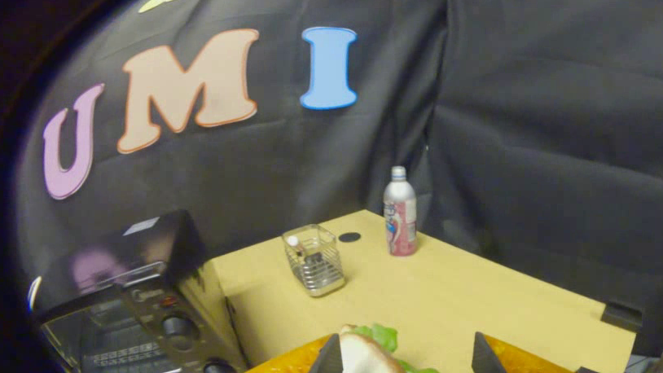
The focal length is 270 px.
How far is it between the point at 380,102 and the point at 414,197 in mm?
465

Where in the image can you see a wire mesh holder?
[315, 259]

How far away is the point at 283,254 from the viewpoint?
638 millimetres

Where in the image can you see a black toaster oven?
(130, 321)

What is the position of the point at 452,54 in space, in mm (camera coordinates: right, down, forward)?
(376, -573, 792)

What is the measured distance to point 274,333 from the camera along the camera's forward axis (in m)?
0.352

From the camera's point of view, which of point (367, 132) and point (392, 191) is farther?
point (367, 132)

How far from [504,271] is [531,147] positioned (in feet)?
1.465

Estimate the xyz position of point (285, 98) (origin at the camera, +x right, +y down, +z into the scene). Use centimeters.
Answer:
(-14.1, -28.0, 70.1)

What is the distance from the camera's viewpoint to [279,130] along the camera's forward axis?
71.9 cm

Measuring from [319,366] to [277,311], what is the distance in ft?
1.177

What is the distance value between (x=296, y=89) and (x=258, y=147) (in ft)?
0.673

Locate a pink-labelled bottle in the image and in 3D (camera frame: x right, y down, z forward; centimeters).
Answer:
(400, 212), at (13.2, 5.8, 50.1)

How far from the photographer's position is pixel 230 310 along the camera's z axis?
43.0cm

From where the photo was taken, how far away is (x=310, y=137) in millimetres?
766

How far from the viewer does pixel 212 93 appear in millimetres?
606

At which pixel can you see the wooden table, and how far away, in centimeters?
[456, 288], 38.5 centimeters

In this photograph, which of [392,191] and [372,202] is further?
[372,202]

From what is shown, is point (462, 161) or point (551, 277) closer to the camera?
point (551, 277)

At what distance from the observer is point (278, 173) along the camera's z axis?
0.747 m

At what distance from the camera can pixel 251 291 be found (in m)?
0.487
